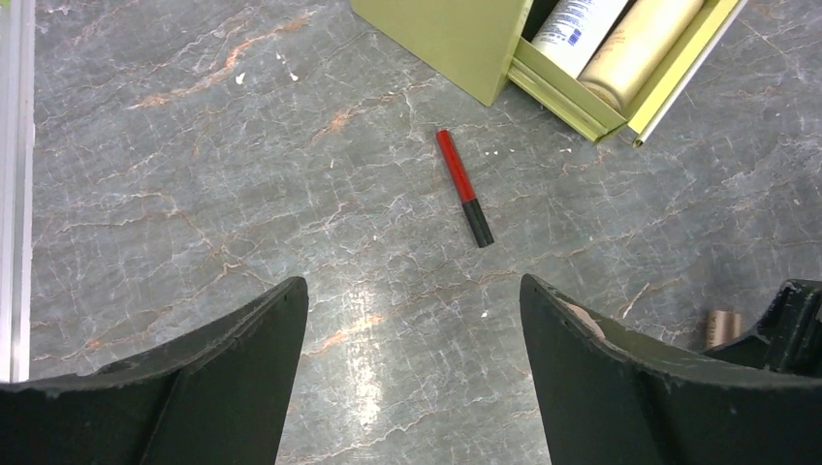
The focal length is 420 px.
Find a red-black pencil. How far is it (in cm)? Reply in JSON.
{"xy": [481, 230], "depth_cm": 32.9}
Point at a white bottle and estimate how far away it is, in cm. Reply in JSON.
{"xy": [578, 24], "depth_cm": 29.5}
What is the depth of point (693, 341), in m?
0.324
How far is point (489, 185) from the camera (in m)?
0.344
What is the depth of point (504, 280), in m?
0.334
